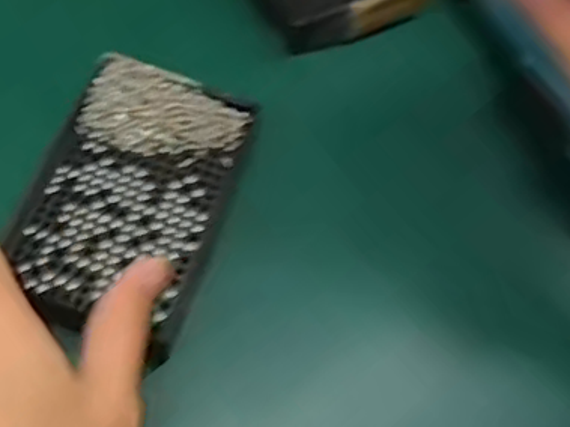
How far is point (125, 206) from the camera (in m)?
0.40
